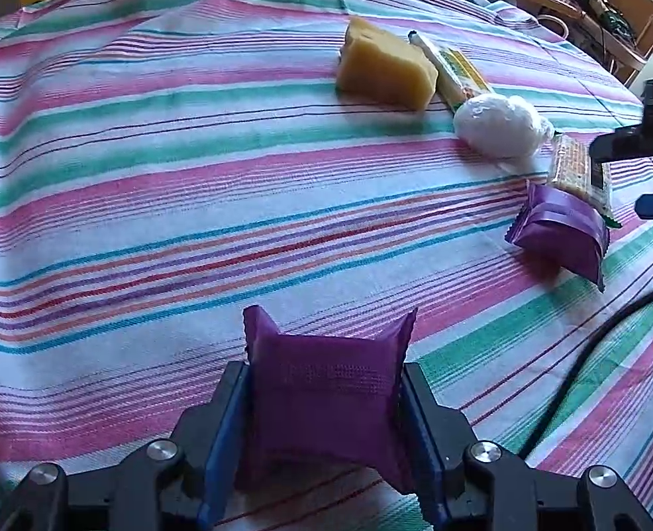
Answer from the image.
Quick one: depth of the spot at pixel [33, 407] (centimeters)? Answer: roughly 10.0 centimeters
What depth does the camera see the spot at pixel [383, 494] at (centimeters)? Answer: roughly 11.6 centimeters
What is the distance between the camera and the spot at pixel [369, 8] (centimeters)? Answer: roughly 34.6 centimeters
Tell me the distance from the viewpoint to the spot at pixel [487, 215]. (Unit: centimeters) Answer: roughly 21.2 centimeters
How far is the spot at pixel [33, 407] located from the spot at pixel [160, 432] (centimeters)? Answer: roughly 4.5 centimeters
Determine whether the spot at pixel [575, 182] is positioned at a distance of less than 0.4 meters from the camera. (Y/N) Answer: Y
